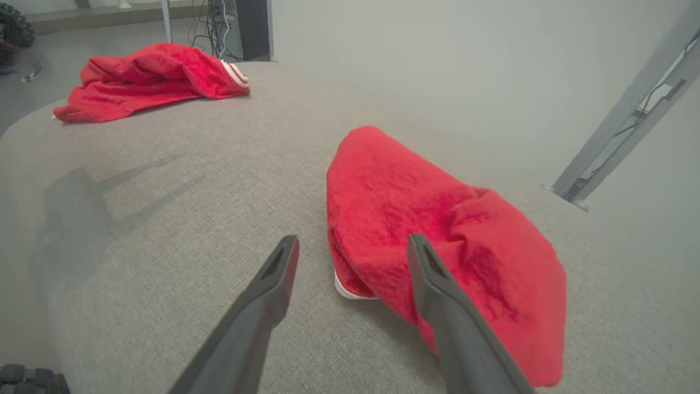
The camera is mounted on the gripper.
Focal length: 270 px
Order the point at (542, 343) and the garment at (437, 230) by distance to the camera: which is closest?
the point at (542, 343)
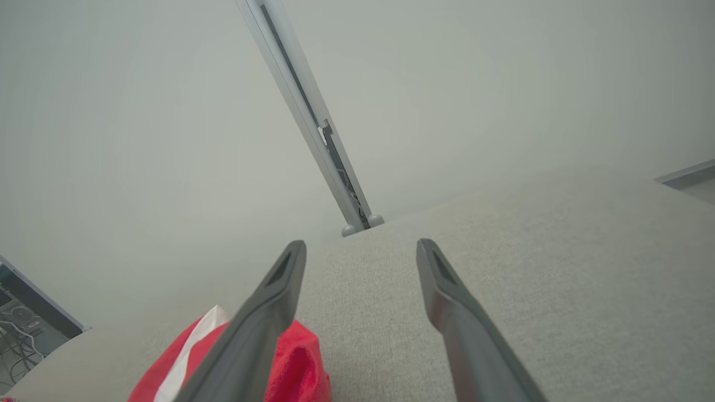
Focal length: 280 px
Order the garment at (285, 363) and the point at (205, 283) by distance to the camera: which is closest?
the garment at (285, 363)
